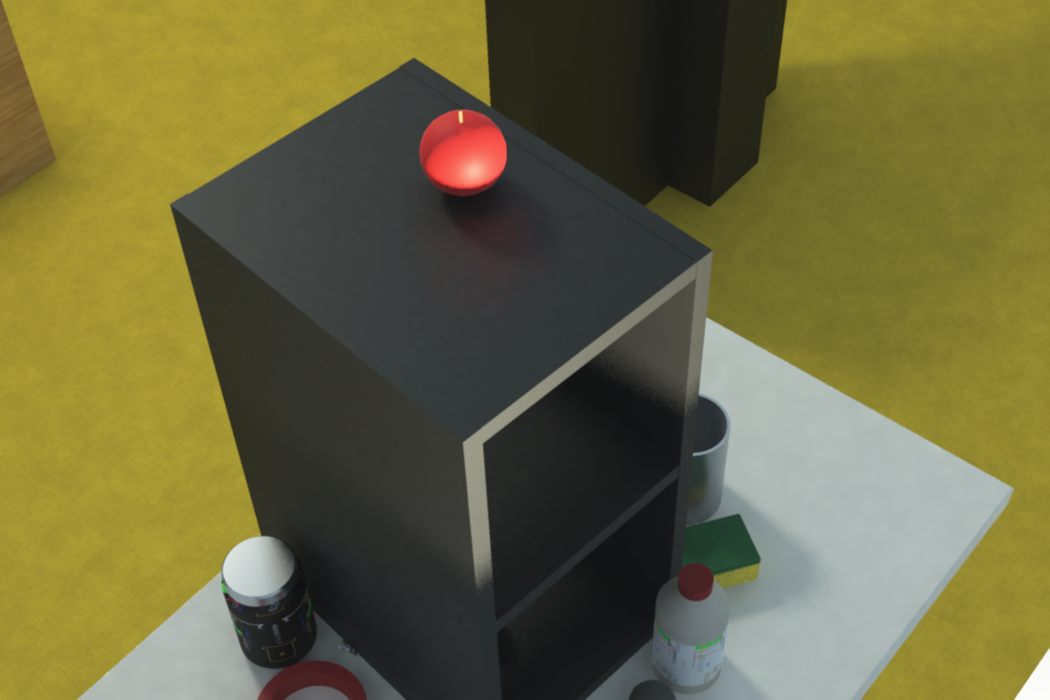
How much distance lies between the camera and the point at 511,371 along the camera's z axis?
977mm

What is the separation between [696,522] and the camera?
147.4cm

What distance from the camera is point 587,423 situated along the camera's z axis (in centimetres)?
124.5

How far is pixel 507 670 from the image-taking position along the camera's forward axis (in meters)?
1.355

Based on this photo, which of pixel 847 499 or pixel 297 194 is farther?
pixel 847 499

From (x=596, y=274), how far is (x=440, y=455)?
170mm

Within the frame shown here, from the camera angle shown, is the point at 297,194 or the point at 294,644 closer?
the point at 297,194

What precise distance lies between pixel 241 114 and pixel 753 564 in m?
1.875

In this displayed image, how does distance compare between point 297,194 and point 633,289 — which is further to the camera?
point 297,194

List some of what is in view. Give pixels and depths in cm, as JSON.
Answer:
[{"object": "jar", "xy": [268, 602], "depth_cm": 129.7}]

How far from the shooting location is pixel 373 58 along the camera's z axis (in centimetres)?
308.4

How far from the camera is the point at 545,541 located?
3.832ft

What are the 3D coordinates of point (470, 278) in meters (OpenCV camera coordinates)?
(-0.038, -0.050, 1.035)

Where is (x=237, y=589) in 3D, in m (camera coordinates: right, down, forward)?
(-0.249, 0.208, 1.296)

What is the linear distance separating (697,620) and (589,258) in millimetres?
387

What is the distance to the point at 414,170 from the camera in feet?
3.641

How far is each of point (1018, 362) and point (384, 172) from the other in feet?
5.496

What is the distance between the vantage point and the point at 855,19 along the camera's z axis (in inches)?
123.29
